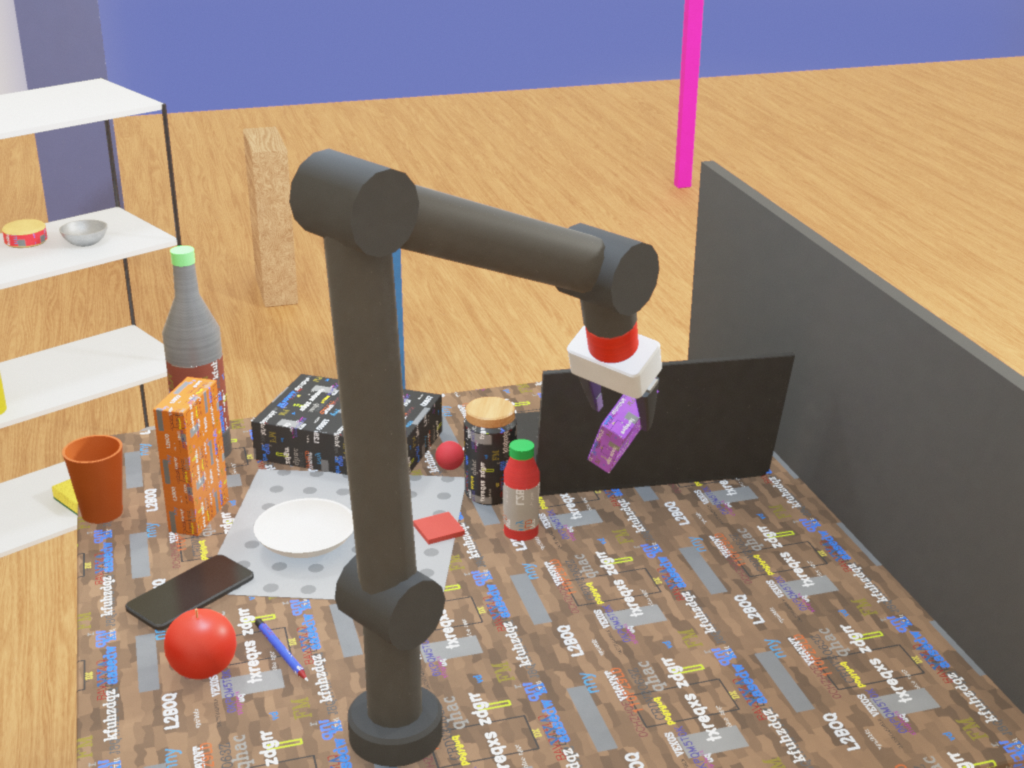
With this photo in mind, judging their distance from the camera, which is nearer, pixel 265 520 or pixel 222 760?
pixel 222 760

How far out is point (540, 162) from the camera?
521.7cm

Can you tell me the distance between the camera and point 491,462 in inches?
67.75

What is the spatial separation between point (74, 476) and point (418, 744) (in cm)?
63.3

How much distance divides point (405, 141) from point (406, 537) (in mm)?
4403

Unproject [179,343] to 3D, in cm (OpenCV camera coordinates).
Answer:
(-43.9, -5.3, 176.8)

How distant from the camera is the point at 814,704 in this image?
1.403 m

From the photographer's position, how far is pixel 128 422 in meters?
3.271

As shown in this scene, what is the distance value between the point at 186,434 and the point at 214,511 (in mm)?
146

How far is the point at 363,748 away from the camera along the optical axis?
131.3cm

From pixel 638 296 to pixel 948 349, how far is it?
38.7 cm

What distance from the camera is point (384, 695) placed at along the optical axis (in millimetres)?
1298

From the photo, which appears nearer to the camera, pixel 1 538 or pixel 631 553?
pixel 631 553

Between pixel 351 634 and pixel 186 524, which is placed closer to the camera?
pixel 351 634

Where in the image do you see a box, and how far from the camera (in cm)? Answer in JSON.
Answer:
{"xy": [191, 455], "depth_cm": 164.2}

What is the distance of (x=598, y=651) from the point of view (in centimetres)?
148.2

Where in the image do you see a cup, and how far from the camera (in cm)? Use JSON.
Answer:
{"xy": [96, 476], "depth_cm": 167.4}

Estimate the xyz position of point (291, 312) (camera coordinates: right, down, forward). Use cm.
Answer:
(-63.9, -20.7, 388.4)

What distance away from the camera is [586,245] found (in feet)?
4.070
